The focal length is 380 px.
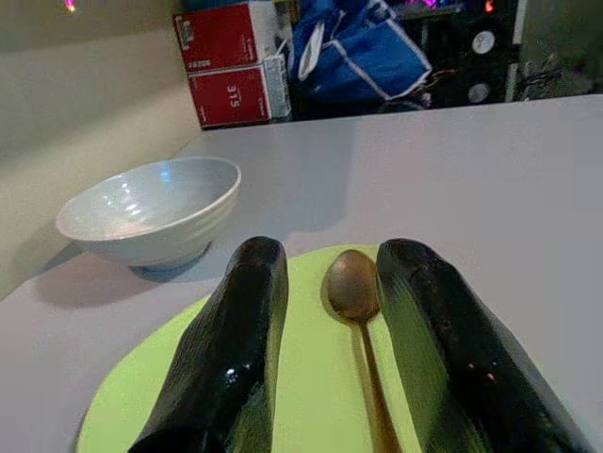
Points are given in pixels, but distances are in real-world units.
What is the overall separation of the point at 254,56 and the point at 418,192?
0.459 m

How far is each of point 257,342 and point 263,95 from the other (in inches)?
28.05

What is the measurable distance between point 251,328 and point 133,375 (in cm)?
18.8

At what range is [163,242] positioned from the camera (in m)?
0.271

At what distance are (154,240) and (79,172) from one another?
0.269 m

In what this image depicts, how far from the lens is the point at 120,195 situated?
1.186ft

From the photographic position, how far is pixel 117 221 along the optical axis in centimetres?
34.6

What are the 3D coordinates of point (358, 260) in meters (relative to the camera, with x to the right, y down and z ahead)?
(0.040, 0.026, 0.271)

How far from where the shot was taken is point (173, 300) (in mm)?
284

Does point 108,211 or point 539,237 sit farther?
point 108,211

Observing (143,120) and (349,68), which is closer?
(143,120)

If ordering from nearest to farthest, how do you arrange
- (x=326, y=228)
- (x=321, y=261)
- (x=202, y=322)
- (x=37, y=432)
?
1. (x=202, y=322)
2. (x=37, y=432)
3. (x=321, y=261)
4. (x=326, y=228)

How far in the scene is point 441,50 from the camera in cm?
86.4

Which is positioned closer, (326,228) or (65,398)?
(65,398)

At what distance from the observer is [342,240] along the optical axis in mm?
320

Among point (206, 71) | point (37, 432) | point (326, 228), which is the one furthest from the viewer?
point (206, 71)

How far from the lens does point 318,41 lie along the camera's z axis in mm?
705

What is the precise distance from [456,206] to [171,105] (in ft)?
1.737

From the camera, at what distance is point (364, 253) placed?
0.278m

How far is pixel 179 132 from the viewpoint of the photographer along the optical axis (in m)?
0.691

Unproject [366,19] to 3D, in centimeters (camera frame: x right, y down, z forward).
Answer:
(12.3, -38.8, 72.3)

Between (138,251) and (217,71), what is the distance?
1.738ft

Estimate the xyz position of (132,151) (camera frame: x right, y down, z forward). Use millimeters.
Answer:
(-248, -105, 558)
